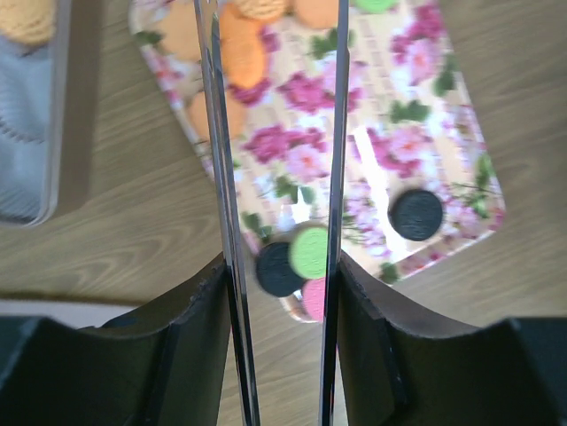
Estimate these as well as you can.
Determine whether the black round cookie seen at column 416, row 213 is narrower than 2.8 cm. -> No.
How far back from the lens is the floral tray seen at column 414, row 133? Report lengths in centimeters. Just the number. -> 29.7
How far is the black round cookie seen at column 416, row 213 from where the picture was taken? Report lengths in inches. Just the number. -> 11.7
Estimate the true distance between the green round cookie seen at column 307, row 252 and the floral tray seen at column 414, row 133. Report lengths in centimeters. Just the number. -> 13.7
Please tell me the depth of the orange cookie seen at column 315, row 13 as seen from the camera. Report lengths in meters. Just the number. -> 0.263
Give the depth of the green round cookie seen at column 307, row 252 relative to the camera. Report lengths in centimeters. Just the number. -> 29.0
